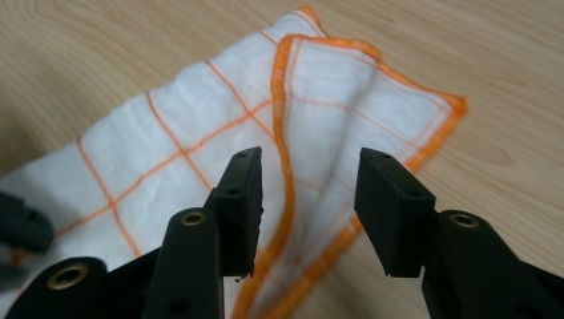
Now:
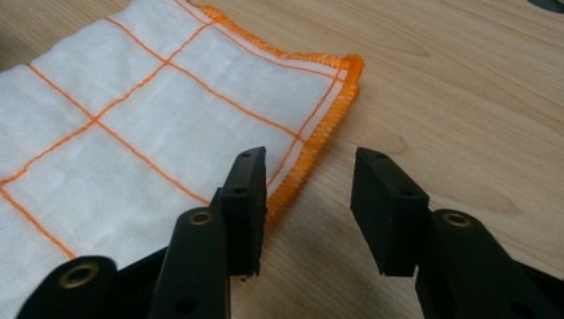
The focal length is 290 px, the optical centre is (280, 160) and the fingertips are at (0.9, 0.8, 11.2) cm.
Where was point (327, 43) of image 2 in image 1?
[434, 67]
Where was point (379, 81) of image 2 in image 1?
[482, 103]
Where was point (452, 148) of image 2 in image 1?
[550, 164]
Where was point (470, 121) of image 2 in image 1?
out of view
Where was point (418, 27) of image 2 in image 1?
[513, 60]
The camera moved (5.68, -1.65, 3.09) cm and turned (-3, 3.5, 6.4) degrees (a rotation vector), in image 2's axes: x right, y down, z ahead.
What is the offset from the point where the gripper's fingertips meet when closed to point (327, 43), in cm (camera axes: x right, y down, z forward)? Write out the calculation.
Same point in image 1: (434, 67)
Lens distortion: small
Corrected for the turn = (434, 67) rotated by (3, -3.5, -6.4) degrees = (403, 37)
Disparity in x = 403 - 327 = 76 px
Pixels from centre = 403 - 280 = 123 px
Depth = (focal length * move right - pixels from centre * move ahead) / disparity = (290 * 5.68 - 123 * 3.09) / 76 = (1647.2 - 380.07) / 76 = 1267.13 / 76 = 16.7 cm
Right of the camera = (x - centre x) * depth / focal length = (327 - 280) * 16.7 / 290 = 2.7 cm
Down from the camera = (y - centre y) * depth / focal length = (43 - 160) * 16.7 / 290 = -6.7 cm
Offset = (right, down, depth) - fingertips = (2.7, -6.7, 16.7) - (0.9, 0.8, 11.2) = (1.8, -7.5, 5.5) cm
Between the fingers? no
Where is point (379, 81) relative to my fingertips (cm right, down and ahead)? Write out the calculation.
Same point in image 1: (482, 103)
Lens distortion: small
Corrected for the turn = (482, 103) rotated by (3, -3.5, -6.4) degrees = (451, 69)
Disparity in x = 451 - 379 = 72 px
Pixels from centre = 451 - 280 = 171 px
Depth = (focal length * move right - pixels from centre * move ahead) / disparity = (290 * 5.68 - 171 * 3.09) / 72 = (1647.2 - 528.39) / 72 = 1118.81 / 72 = 15.5 cm
Right of the camera = (x - centre x) * depth / focal length = (379 - 280) * 15.5 / 290 = 5.3 cm
Down from the camera = (y - centre y) * depth / focal length = (81 - 160) * 15.5 / 290 = -4.2 cm
Offset = (right, down, depth) - fingertips = (5.3, -4.2, 15.5) - (0.9, 0.8, 11.2) = (4.4, -5.0, 4.3) cm
Between the fingers? no
